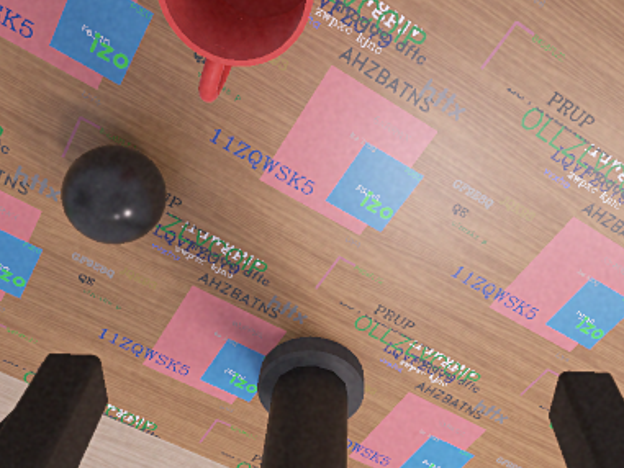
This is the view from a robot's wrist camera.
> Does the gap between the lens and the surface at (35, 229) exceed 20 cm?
Yep
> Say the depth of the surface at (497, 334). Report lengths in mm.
~520 mm
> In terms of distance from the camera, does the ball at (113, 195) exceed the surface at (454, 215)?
Nope
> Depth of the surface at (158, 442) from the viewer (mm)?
~1492 mm
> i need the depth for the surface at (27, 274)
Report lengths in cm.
~51.6 cm
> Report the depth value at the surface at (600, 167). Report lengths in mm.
~439 mm
